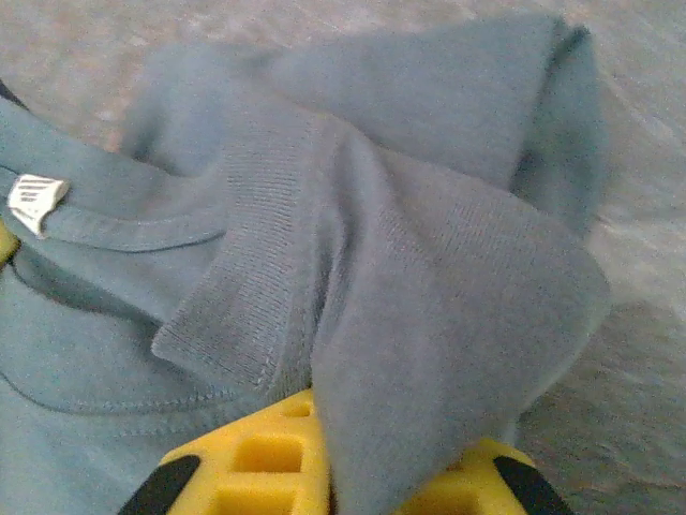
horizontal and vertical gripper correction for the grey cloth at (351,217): right 0.0 cm, up 4.0 cm
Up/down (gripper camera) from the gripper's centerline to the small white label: up
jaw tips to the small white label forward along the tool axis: 6.2 cm
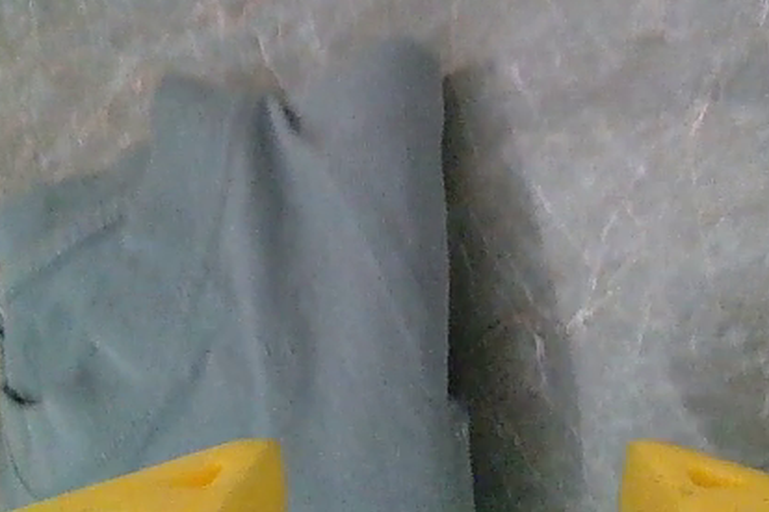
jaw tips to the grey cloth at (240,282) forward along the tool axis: 8.1 cm
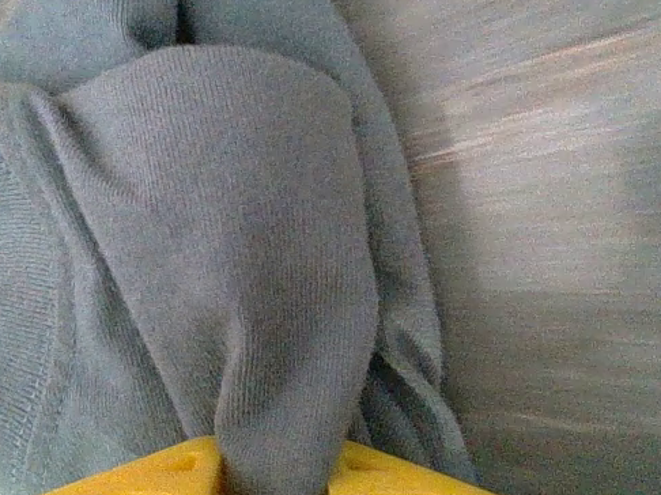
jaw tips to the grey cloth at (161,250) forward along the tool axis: 1.9 cm
